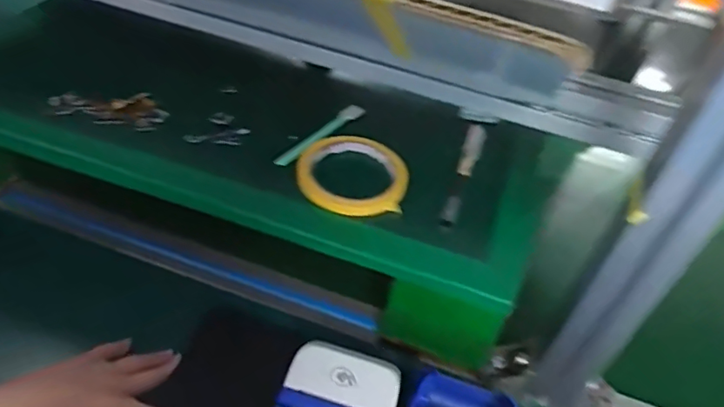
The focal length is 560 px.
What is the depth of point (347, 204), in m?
0.492
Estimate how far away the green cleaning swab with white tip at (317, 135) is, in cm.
53.5
